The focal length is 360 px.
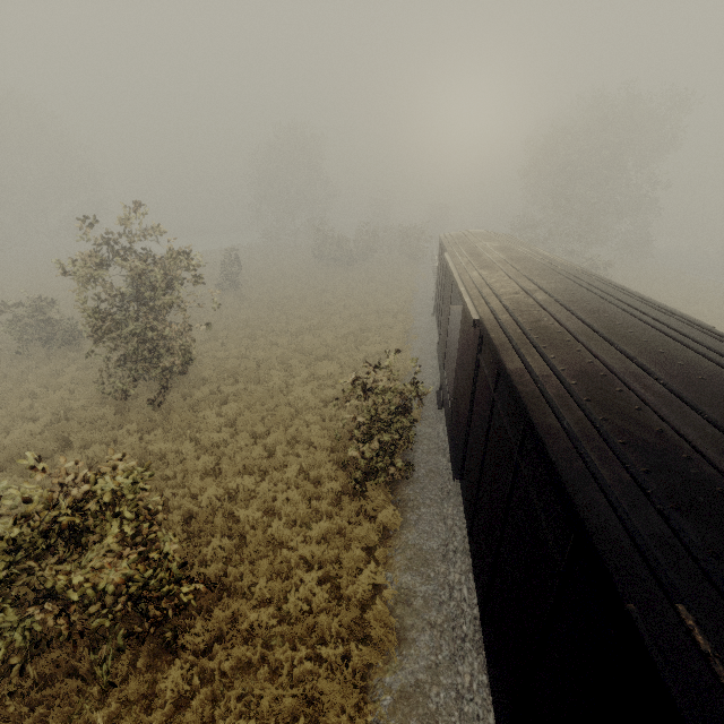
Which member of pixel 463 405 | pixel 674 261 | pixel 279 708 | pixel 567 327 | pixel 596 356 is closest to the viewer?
pixel 596 356

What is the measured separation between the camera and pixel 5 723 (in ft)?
17.8

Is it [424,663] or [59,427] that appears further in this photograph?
[59,427]

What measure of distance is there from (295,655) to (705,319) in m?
27.9

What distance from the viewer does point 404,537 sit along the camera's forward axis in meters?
8.03

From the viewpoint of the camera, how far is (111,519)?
5703 millimetres

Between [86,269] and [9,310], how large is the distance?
404 inches

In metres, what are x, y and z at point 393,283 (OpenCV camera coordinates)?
(2.69, -6.80, 31.31)

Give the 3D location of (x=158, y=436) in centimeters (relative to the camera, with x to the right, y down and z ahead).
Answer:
(-625, 228, 1114)

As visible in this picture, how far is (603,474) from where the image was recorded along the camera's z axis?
2.67m

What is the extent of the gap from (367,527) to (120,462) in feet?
16.7

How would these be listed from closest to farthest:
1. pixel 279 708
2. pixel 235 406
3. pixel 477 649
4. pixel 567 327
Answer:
pixel 567 327 → pixel 279 708 → pixel 477 649 → pixel 235 406

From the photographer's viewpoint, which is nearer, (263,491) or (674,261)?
(263,491)

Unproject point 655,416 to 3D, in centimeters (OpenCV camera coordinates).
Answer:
(253, 47, 312)

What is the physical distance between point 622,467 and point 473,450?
3799 mm

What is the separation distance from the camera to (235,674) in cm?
618

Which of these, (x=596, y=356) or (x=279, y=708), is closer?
(x=596, y=356)

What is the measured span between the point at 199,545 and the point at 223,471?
2026 millimetres

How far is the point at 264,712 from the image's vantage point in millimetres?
5492

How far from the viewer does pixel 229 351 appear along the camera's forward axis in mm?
17859

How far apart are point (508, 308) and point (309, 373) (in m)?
10.6
